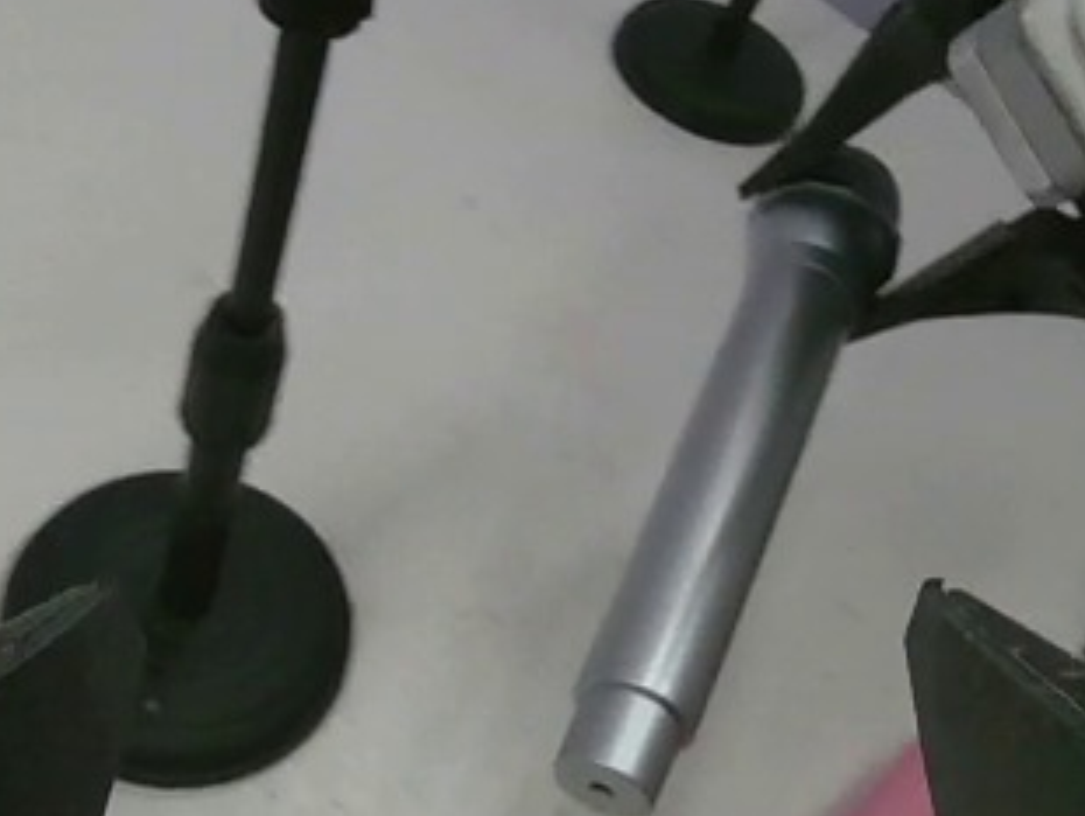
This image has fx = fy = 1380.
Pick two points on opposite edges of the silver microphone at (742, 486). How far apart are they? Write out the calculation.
Actual span ≈ 3.1 cm
Opposite edges: (674, 457), (783, 503)
Span in the image = sqrt((783 - 674)^2 + (503 - 457)^2) = 118 px
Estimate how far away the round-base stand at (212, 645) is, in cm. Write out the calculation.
Actual span ≈ 10.9 cm
Opposite edges: (96, 487), (291, 751)
Span in the image = sqrt((291 - 96)^2 + (751 - 487)^2) = 328 px
Distance = focal length * actual span / span in the image = 1380 * 10.9 / 328 = 45.9 cm
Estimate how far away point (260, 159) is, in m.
0.295
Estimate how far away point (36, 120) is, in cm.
55.8
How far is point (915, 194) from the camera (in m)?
0.740
